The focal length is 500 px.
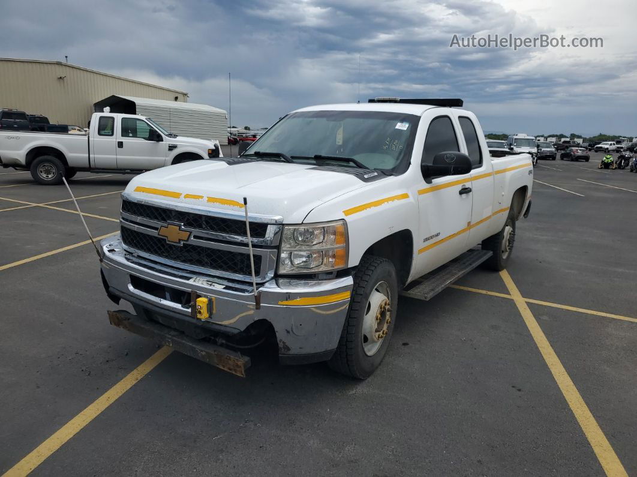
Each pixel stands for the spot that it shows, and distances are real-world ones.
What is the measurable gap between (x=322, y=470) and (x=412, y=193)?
2109 mm

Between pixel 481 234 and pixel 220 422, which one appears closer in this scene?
pixel 220 422

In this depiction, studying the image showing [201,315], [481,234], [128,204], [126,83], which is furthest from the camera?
[126,83]

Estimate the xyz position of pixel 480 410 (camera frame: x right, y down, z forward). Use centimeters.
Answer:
(107, 113, 326)

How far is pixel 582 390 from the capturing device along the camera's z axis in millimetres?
3594

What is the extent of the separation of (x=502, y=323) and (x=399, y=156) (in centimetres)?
205

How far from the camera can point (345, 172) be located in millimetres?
3580

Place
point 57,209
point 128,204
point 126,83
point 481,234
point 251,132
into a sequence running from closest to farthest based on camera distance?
point 128,204
point 481,234
point 57,209
point 126,83
point 251,132

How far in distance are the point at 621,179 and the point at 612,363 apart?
25.7 meters

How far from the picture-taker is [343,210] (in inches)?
121

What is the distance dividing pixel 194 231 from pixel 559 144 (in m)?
83.1

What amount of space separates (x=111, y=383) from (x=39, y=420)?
521mm

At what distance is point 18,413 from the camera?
3.07 meters

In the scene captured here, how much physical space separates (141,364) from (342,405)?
1577 mm

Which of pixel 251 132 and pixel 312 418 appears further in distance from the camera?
pixel 251 132

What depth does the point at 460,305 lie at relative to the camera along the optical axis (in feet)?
17.3

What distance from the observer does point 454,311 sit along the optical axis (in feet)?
16.7

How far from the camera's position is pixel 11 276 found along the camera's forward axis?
568cm

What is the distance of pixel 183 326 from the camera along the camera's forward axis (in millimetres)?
3205

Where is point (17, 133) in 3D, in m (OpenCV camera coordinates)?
(-8.02, -2.80, 13.20)

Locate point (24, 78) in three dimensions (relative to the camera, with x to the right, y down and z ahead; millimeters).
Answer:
(-22051, -12003, 37125)

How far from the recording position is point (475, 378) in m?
3.70

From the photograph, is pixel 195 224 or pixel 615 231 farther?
pixel 615 231
